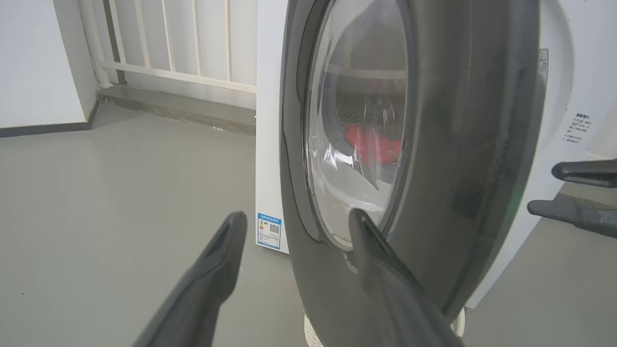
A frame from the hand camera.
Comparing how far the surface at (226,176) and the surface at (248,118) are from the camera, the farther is the surface at (248,118).
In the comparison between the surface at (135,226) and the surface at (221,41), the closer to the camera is the surface at (135,226).
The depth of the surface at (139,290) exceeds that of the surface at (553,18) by 230mm.
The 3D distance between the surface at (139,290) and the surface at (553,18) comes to 937mm.
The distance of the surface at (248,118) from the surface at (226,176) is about 364mm.
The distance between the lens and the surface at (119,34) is 1324mm.
